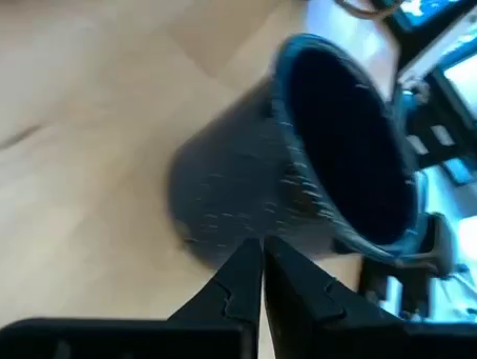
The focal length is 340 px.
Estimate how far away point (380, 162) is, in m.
0.18
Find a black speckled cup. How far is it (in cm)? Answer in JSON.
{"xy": [295, 170], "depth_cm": 11.8}
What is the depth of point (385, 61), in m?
0.49
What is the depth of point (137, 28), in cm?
20.8
